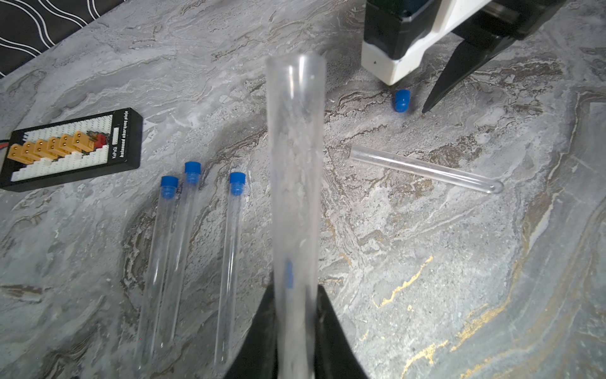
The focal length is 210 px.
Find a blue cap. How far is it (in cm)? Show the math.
Location: (237, 187)
Edges: (237, 172), (237, 195)
Apparent size = 195 - 172 = 23 px
Actual size ~ 2.3 cm
Depth = focal length * actual size / apparent size = 210 * 2.3 / 23 = 21.0 cm
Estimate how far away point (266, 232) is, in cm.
21.3
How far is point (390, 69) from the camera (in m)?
0.138
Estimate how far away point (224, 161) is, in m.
0.242
